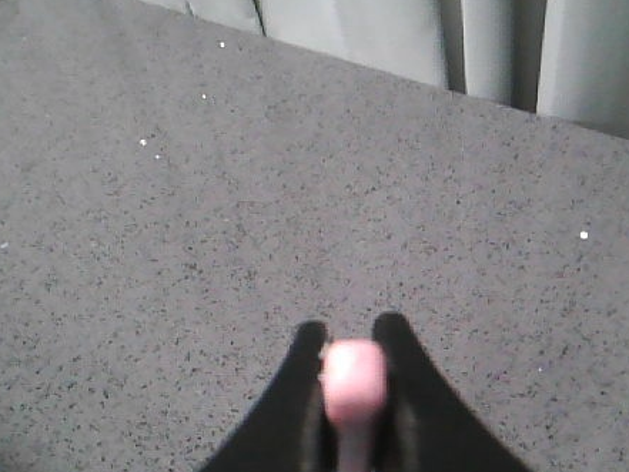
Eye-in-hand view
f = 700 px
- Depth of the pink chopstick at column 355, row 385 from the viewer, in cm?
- Around 9.0cm.
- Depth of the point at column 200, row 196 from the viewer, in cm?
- Around 52.8cm.
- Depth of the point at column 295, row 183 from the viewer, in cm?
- Around 52.3cm.
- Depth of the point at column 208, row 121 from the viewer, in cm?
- Around 58.7cm.
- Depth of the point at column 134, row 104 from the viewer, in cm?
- Around 62.0cm.
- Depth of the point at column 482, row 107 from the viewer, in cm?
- Around 54.8cm.
